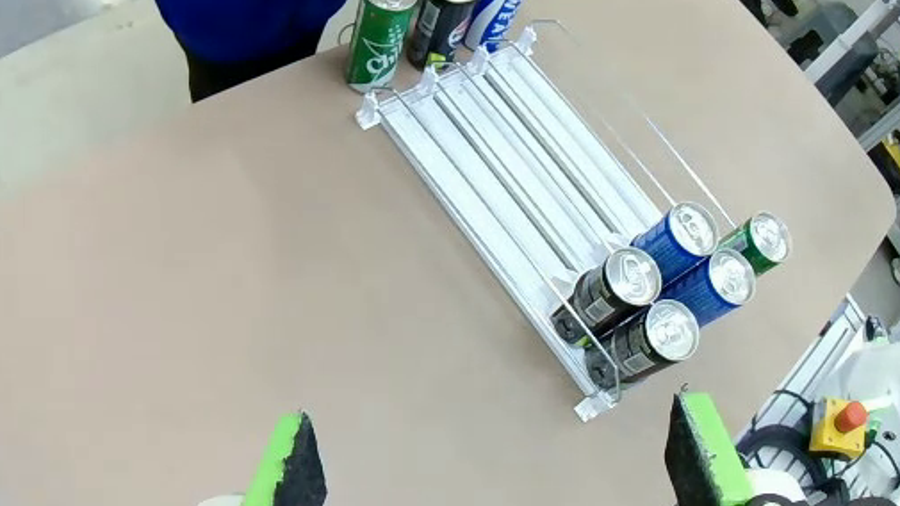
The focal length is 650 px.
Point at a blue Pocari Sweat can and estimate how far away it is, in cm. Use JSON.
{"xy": [713, 289], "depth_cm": 51.2}
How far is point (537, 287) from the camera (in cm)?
61.9
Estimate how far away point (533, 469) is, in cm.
55.1
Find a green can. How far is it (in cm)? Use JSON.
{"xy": [387, 0], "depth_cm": 56.2}
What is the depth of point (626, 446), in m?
0.584
